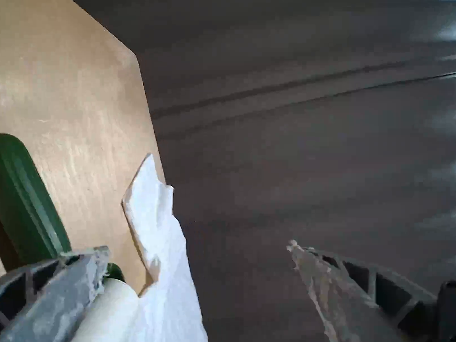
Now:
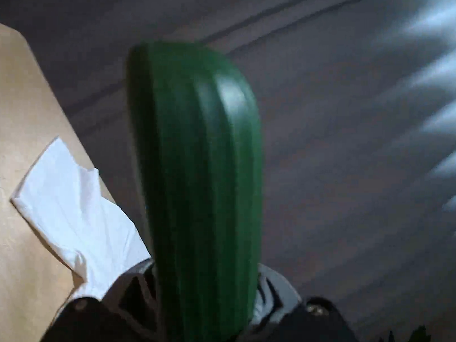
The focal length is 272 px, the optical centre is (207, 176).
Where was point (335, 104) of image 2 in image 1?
[382, 172]
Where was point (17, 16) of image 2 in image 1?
[114, 22]
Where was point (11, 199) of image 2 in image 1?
[122, 202]
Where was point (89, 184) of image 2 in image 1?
[164, 198]
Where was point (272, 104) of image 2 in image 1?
[323, 158]
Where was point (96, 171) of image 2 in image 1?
[170, 188]
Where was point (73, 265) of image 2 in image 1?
[149, 265]
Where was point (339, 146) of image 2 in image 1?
[376, 213]
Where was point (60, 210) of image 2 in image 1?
[146, 217]
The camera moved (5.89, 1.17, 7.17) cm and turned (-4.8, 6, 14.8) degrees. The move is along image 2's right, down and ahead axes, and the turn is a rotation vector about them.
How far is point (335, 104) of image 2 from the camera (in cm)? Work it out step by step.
In image 1: (382, 172)
Lens distortion: too large to triangulate
Depth by eye ≈ 106.0 cm
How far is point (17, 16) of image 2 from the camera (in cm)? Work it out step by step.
In image 1: (114, 22)
Lens distortion: too large to triangulate
Depth by eye ≈ 84.1 cm
